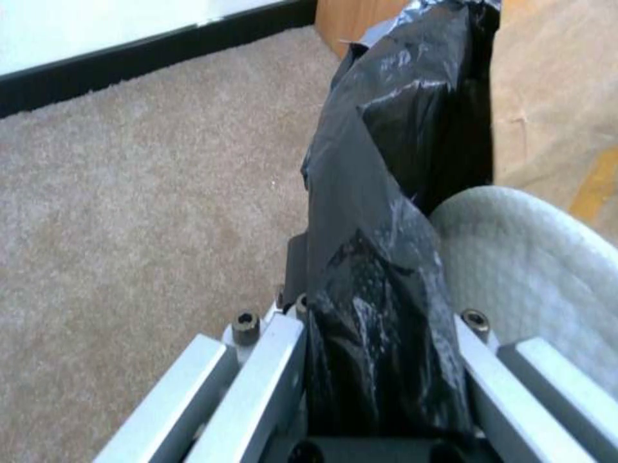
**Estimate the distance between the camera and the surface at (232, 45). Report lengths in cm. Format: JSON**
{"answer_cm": 66.7}

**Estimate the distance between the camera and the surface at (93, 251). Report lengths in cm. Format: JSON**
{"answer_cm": 43.4}

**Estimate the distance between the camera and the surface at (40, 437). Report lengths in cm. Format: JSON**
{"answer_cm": 33.5}

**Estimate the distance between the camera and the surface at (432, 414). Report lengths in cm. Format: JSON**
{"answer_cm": 7.1}

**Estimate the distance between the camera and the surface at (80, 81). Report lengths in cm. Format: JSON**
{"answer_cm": 53.4}

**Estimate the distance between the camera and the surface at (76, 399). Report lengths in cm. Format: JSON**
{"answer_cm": 35.6}

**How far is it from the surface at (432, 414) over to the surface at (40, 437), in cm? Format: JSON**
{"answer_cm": 43.6}

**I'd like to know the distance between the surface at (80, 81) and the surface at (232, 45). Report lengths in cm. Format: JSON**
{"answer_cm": 28.7}

